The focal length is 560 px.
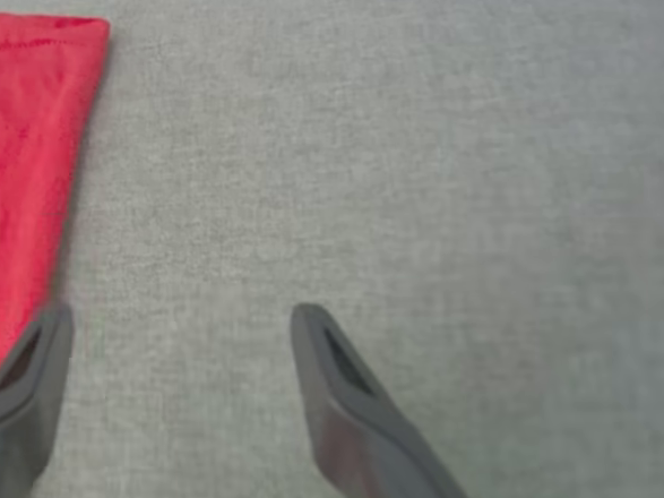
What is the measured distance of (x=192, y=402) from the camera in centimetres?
15.1

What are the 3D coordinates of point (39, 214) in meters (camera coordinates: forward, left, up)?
(0.175, 0.099, 0.013)

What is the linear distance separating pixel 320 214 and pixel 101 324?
7.7cm

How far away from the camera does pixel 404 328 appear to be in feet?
0.539

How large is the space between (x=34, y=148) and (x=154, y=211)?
0.058m

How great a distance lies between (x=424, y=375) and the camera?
158 mm

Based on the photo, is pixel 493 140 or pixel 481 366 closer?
pixel 481 366

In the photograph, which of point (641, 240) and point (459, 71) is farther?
point (459, 71)

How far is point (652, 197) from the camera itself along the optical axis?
188mm

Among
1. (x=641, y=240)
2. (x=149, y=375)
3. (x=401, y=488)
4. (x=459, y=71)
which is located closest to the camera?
(x=401, y=488)

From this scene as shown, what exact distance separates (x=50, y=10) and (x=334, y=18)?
5.16 inches

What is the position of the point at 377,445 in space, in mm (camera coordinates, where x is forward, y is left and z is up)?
(79, -6, -27)

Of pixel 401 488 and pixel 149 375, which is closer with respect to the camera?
pixel 401 488

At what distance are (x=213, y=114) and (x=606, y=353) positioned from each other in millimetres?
141

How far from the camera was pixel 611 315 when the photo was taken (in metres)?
0.170

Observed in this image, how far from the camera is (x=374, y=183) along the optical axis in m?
0.187

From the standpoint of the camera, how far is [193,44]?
220mm

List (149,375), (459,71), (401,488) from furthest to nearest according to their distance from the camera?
(459,71)
(149,375)
(401,488)

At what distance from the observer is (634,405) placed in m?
0.159

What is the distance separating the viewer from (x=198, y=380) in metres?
0.154

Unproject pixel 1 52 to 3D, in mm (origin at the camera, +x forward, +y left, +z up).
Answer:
(210, 135, 84)

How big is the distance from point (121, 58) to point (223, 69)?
45 mm

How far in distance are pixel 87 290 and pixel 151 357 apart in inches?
1.29
